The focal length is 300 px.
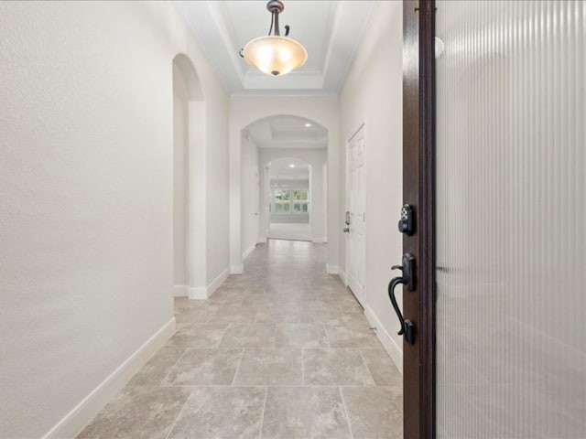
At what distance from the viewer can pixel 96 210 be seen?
1709 mm

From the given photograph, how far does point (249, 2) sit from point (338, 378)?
358 centimetres

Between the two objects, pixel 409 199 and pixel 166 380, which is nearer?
pixel 409 199

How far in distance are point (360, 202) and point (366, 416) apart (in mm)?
2379

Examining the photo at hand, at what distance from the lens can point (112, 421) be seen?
1.65m

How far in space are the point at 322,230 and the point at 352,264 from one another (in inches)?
218

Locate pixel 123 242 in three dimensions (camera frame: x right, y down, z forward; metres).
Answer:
(-1.12, 0.15, 1.97)

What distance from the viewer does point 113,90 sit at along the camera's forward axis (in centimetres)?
186

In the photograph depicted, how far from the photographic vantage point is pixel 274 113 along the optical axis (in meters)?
5.03

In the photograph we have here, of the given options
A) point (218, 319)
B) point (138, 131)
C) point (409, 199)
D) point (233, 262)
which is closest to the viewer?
point (409, 199)

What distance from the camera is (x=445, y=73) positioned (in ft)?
2.55

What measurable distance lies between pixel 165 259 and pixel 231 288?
1871 millimetres

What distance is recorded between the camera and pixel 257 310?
342 cm

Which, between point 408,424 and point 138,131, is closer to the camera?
point 408,424

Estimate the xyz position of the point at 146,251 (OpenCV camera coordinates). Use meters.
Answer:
(-1.12, 0.24, 2.27)

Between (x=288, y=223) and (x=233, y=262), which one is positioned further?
(x=288, y=223)

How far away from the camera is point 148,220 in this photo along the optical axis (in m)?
2.31

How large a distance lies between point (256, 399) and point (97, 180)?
161 cm

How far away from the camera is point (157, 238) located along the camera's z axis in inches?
96.9

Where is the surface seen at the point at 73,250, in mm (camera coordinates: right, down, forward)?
(-1131, 158, 1538)

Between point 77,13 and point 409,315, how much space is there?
2137 millimetres

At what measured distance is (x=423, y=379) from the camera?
0.81 m

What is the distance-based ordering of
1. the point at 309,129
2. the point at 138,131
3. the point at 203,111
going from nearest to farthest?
the point at 138,131
the point at 203,111
the point at 309,129
